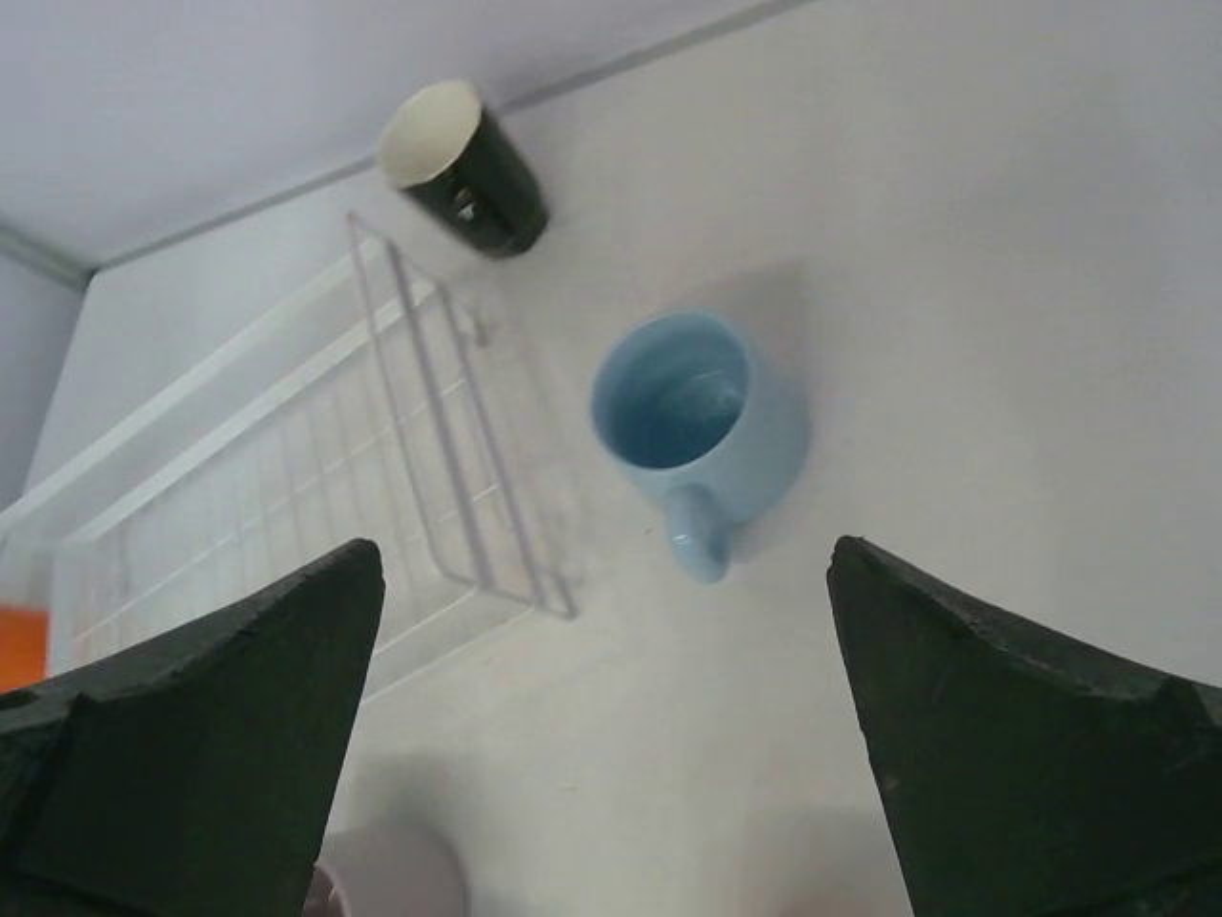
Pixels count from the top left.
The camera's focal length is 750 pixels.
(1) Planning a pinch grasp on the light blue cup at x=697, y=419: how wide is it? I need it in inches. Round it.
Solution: The light blue cup at x=697, y=419: about 5 in.
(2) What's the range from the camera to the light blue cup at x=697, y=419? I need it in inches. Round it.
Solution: 18 in, roughly.
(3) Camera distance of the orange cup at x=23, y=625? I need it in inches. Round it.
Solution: About 24 in from the camera.
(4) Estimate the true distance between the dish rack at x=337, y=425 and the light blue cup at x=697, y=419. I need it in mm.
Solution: They're about 305 mm apart.
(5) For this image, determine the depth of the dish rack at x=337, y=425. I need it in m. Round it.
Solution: Approximately 0.59 m.
